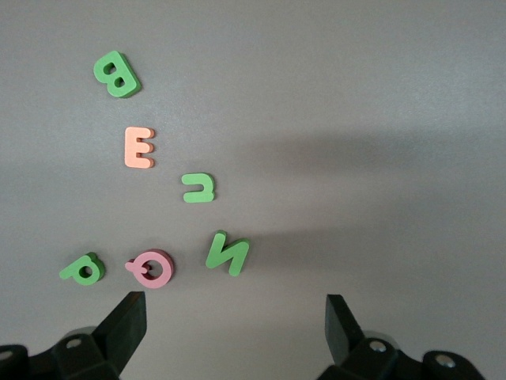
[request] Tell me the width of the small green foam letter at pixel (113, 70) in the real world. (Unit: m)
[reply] Roughly 0.023 meters
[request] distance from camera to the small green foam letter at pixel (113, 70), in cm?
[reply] Roughly 23.4 centimeters
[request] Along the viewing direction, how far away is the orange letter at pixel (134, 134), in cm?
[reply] Roughly 23.5 centimeters
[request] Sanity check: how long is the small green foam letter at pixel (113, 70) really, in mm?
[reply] Roughly 34 millimeters
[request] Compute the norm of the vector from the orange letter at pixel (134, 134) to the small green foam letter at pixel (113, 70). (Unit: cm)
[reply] Roughly 5.1 centimeters
